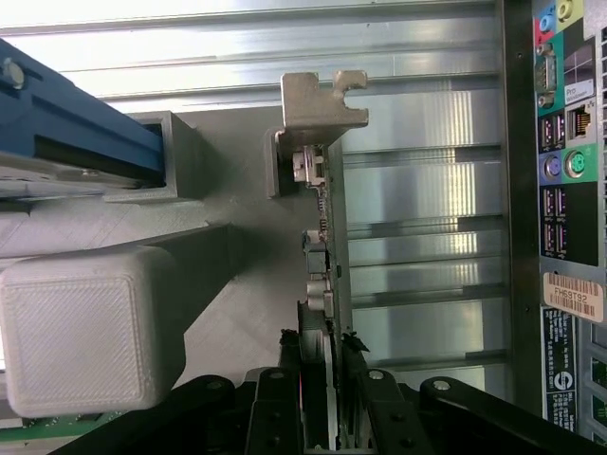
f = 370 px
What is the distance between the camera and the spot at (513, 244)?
I'd say 0.195 m.

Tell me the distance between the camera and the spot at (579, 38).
Roughly 0.159 m.

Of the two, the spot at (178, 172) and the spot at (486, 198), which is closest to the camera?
The spot at (178, 172) is nearer the lens.

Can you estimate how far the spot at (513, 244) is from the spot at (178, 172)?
Best guess: 0.171 m.

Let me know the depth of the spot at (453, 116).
It's 0.206 m away.

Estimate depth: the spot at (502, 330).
Somewhere near 0.213 m.

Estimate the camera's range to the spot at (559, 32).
Depth: 0.170 m.

